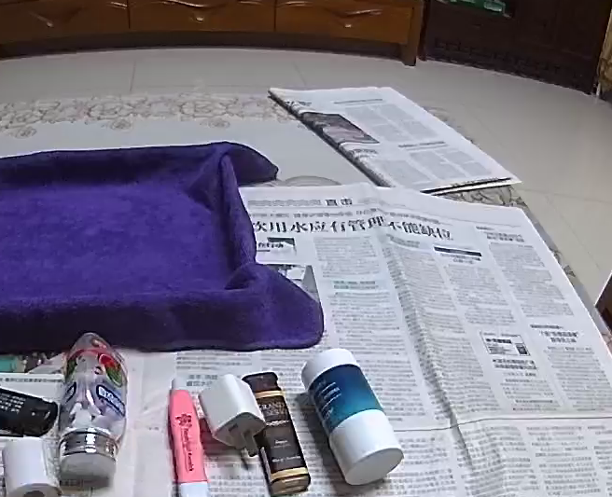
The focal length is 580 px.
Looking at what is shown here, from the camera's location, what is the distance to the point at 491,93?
2.264 m

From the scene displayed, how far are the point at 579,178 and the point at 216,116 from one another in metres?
1.537

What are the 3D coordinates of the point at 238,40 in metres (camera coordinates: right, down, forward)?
(-0.230, -0.848, 2.227)

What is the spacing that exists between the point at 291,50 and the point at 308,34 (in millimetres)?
100

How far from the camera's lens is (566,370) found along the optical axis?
0.407m

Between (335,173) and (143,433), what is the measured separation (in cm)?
35.2

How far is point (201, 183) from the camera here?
1.641ft

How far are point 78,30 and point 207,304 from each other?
2.045m

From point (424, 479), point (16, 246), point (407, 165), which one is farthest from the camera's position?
point (407, 165)

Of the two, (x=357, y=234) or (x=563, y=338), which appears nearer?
(x=563, y=338)

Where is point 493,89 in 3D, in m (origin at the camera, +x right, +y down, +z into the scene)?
(0.828, -0.687, 2.318)

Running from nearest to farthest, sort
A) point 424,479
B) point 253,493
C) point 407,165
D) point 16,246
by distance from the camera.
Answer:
point 253,493, point 424,479, point 16,246, point 407,165

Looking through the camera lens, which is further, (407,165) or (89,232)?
(407,165)

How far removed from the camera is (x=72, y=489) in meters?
0.269

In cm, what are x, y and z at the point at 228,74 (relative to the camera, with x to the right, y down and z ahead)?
(-24.8, -62.6, 198.3)

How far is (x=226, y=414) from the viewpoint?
0.296m

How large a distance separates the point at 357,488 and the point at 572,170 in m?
1.824

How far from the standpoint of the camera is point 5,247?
1.367ft

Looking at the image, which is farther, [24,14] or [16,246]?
[24,14]

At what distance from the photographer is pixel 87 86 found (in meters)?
1.813

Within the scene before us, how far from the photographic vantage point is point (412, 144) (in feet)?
2.190

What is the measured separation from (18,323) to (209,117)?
39.9 centimetres

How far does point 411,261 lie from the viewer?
47.2 cm
